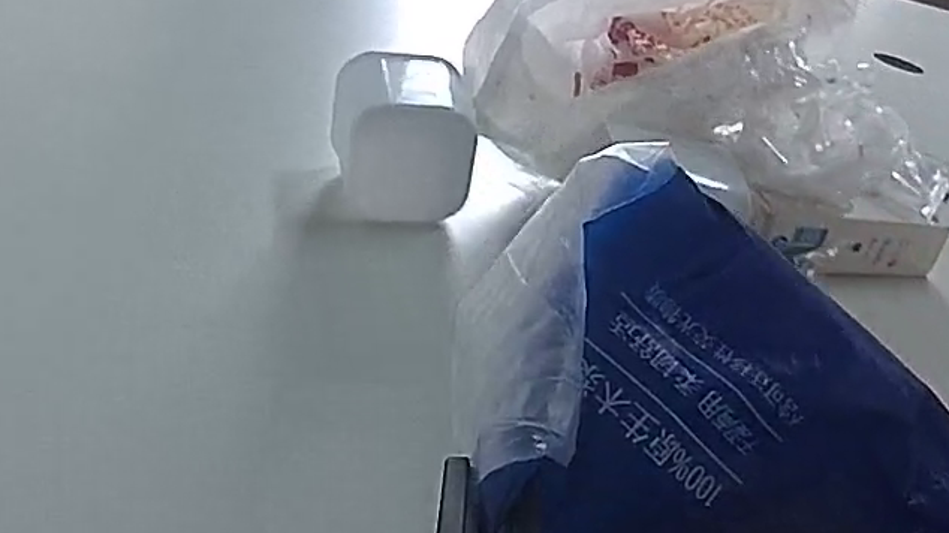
Starting at the middle of the photo, does the path to the white plastic bag @ (651, 26) head away from or towards the left border?
A. towards B. away from
=> B
A puck slides from the small box @ (867, 249) horizontally toward the left border of the image. Will it go over the image's central vertical line?
A. yes B. no
=> A
